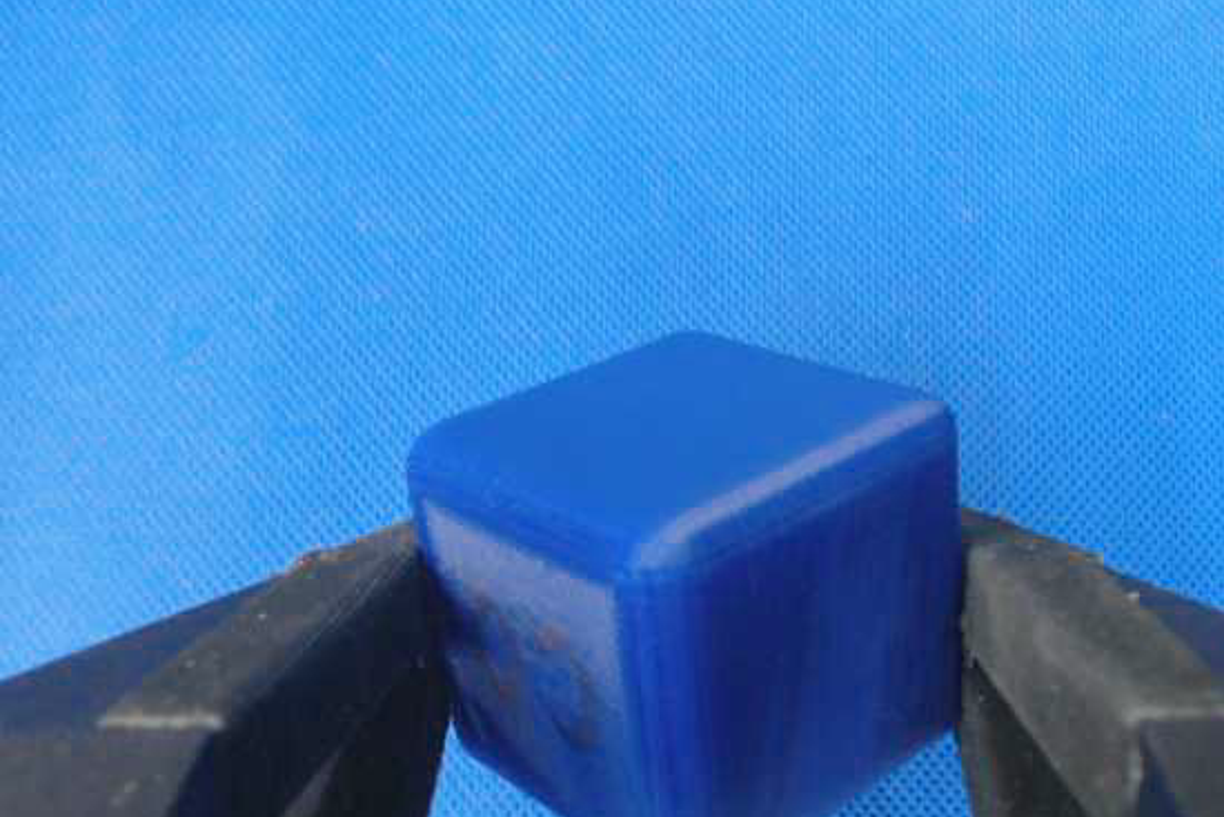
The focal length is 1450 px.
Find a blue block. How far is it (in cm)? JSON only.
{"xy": [691, 539], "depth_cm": 11.2}
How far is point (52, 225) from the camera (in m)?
0.201
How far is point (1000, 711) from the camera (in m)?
0.132
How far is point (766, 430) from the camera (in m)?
0.129
